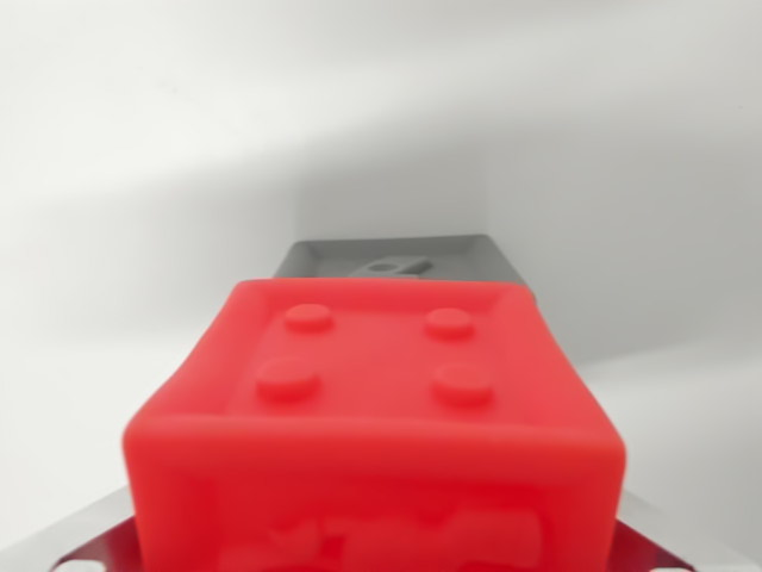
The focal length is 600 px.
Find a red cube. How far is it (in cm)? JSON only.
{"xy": [350, 423], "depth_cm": 6.7}
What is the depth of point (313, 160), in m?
0.158
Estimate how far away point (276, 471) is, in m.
0.067
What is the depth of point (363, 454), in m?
0.066
